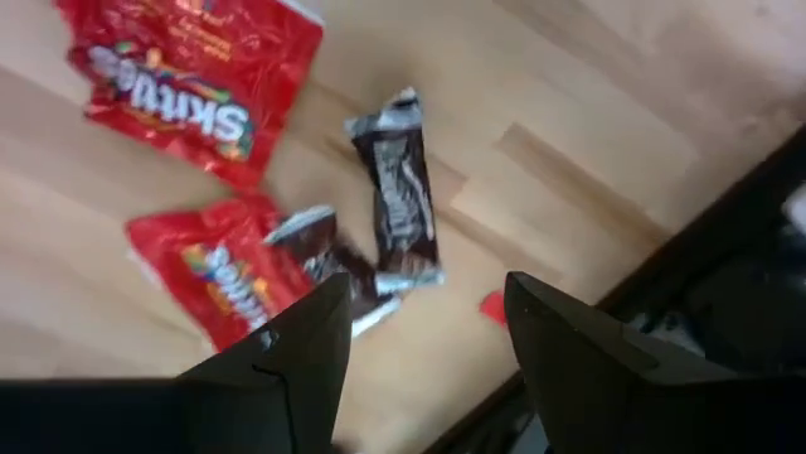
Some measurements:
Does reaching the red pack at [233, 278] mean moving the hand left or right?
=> left
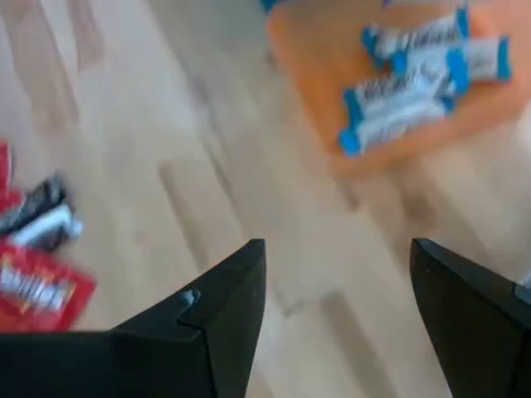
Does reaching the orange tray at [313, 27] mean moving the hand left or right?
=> left
